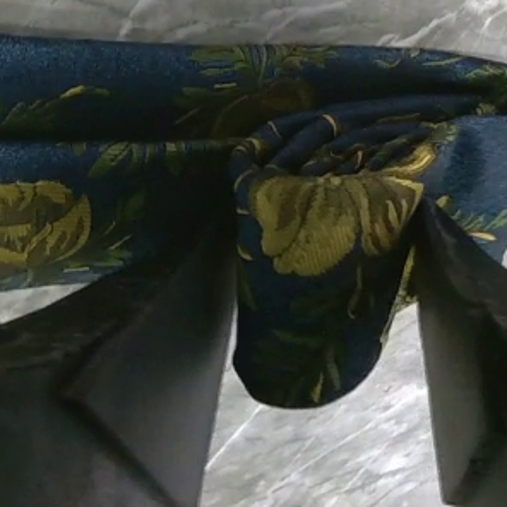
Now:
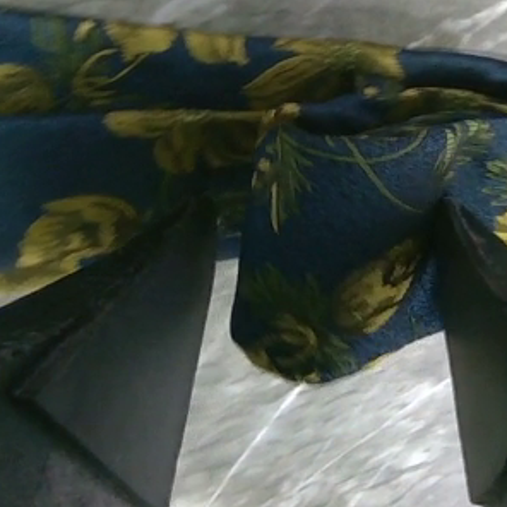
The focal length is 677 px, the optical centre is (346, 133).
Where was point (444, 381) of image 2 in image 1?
[425, 382]
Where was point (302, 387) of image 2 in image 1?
hidden
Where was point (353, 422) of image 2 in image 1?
[336, 422]
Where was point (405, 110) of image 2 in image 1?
moved
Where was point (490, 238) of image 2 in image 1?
on the gripper
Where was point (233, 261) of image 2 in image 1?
hidden
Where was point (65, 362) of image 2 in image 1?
on the gripper
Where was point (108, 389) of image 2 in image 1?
on the gripper
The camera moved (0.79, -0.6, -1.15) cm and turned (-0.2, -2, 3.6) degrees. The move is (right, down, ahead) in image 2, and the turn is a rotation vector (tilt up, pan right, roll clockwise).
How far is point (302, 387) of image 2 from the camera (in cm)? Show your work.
Match in image 1: hidden, so can't triangulate
Depth by eye ≈ 21.1 cm
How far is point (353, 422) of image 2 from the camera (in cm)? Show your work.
Match in image 1: (336, 422)
Lens distortion: small
Without the rotation = (336, 422) rotated by (0.2, 2, -3.6) degrees = (378, 419)
Parallax in x = 378 − 353 = 25 px
Pixels from centre = 378 − 346 = 32 px
Depth = (focal length × move right − pixels from centre × move ahead) / parallax = (677 × 0.79 − 32 × (-1.15)) / 25 = (534.83 − (-36.8)) / 25 = 571.63 / 25 = 22.9 cm
